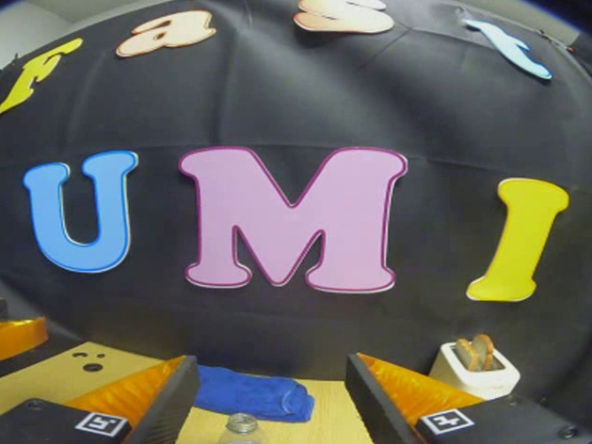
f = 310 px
Q: How much distance separates the camera from the spot at column 338, row 34? [centimetres] No need to be exact.
A: 52
Q: Need depth of the spot at column 290, row 57 from the camera. [centimetres] No need to be exact.
A: 52
Q: Estimate the distance between the camera and the spot at column 262, row 119. [centimetres] No need to be exact.
A: 53
Q: Depth to the spot at column 491, row 256, please. [centimetres] No need to be exact.
A: 56
Q: Looking at this photo, what's the depth of the spot at column 165, row 166? [centimetres] No need to be exact.
A: 56
Q: How far does the spot at column 504, row 182 sit from the spot at column 338, row 34? [centimetres] No need to be exact.
A: 49
Q: Give the 3D distance separating the spot at column 290, row 57 and the spot at column 262, row 119. [centimetres] No need to be exact.
A: 17
